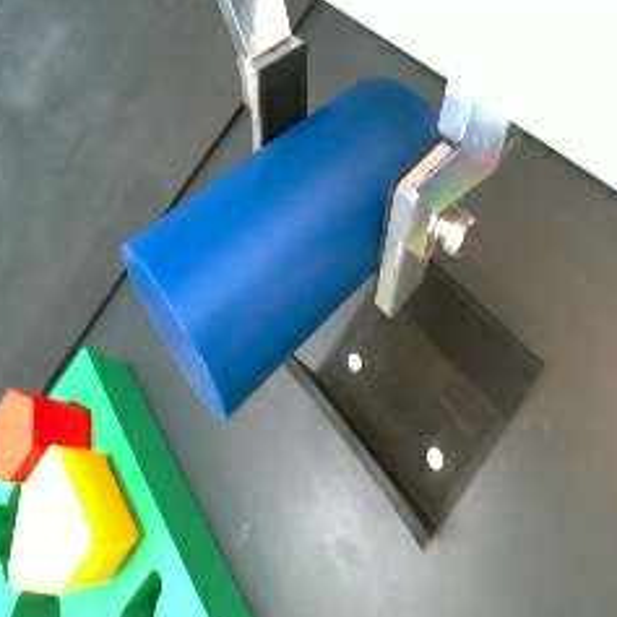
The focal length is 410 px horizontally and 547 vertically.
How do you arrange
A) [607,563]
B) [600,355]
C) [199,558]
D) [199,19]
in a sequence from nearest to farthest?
[607,563] < [600,355] < [199,558] < [199,19]

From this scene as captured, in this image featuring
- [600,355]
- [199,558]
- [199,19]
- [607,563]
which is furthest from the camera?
[199,19]

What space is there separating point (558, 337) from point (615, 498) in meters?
0.079

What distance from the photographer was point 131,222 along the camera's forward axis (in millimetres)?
406

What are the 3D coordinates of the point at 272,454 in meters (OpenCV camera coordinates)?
(-0.029, 0.087, 0.323)

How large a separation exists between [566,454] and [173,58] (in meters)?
0.404

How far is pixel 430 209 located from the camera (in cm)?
11.5

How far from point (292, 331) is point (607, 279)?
257mm

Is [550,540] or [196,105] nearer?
[550,540]

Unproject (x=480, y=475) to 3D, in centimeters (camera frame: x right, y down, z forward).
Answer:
(11.5, 8.4, 27.2)

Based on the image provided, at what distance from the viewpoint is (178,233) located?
0.113 m

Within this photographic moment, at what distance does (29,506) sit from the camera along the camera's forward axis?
26.4cm

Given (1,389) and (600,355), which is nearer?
(600,355)

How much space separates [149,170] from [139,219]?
0.039m

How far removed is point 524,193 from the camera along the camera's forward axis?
305 millimetres

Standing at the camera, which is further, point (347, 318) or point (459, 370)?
point (347, 318)

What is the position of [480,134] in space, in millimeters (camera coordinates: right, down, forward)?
(42, -32, 100)

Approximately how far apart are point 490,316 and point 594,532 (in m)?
0.114

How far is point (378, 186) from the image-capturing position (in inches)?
5.38

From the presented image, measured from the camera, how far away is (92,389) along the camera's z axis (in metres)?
0.336

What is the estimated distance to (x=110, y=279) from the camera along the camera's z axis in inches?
16.20

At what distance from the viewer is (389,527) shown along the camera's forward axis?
28.3 centimetres

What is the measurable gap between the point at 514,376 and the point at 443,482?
0.229 ft
